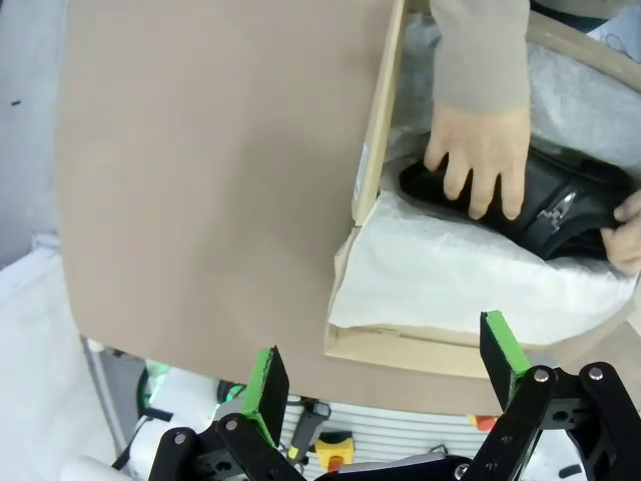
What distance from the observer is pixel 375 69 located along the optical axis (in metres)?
0.359

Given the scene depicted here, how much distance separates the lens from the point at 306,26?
0.348 metres

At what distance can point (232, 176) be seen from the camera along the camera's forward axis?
417 millimetres

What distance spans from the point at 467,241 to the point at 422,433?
1.694 feet

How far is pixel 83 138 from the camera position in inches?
16.27

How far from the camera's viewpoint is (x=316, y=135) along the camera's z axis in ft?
1.282

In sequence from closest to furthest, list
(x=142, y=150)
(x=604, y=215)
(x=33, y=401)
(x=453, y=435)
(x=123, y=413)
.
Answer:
(x=604, y=215) < (x=142, y=150) < (x=453, y=435) < (x=33, y=401) < (x=123, y=413)

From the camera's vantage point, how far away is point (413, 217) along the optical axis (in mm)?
324

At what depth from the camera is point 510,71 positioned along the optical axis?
22.4 centimetres

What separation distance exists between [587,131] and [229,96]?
398mm

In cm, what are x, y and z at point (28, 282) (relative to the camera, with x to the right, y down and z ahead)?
(-125.9, 10.1, 115.4)

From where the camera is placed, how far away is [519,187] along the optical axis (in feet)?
0.932

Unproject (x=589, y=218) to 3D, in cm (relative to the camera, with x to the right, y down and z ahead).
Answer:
(27.4, -4.1, 30.9)

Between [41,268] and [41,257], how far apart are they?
11.7 cm

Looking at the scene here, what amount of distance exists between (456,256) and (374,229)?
8.1cm

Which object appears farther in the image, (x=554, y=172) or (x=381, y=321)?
(x=381, y=321)

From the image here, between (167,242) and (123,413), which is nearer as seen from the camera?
(167,242)
